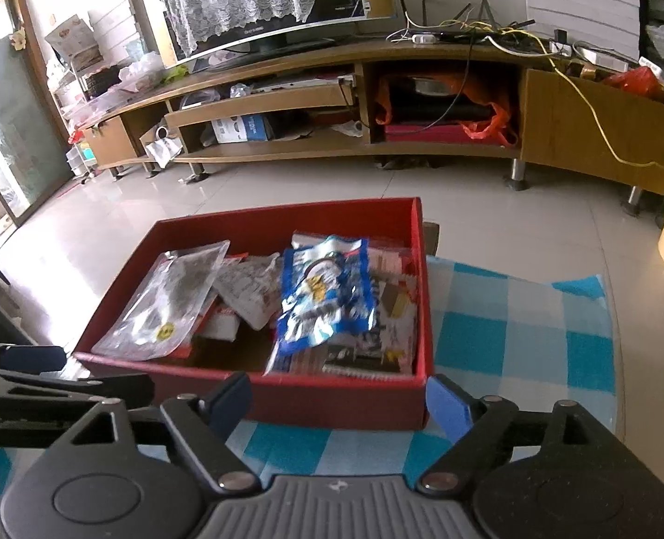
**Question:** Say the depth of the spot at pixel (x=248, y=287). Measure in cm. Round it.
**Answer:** approx. 29 cm

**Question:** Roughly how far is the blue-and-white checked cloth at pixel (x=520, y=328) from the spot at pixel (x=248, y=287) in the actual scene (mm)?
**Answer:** approx. 235 mm

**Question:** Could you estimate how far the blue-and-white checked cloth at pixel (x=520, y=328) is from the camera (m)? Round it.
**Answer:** approx. 0.26 m

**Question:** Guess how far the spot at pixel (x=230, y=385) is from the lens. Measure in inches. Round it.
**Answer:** approx. 4 in

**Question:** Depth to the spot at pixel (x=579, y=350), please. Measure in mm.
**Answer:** approx. 228 mm

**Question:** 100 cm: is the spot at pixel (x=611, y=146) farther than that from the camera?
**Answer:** no

